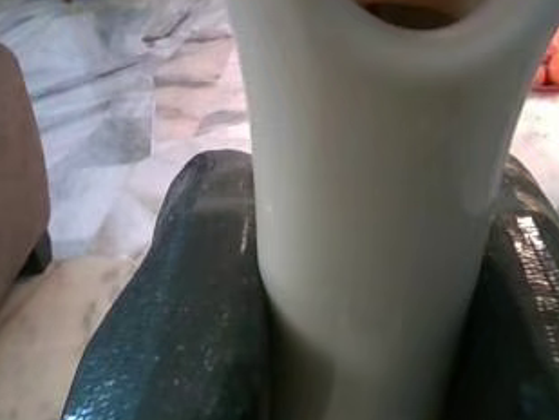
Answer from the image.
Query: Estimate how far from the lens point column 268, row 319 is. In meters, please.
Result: 0.068 m.
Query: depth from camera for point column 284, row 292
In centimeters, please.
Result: 6.6 cm.
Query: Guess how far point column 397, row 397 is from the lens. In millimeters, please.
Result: 73 mm.
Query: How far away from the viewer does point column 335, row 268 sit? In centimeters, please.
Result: 6.2 cm.
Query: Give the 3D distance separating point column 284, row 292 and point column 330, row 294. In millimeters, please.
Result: 4 mm.
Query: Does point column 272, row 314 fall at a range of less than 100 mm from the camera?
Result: Yes.
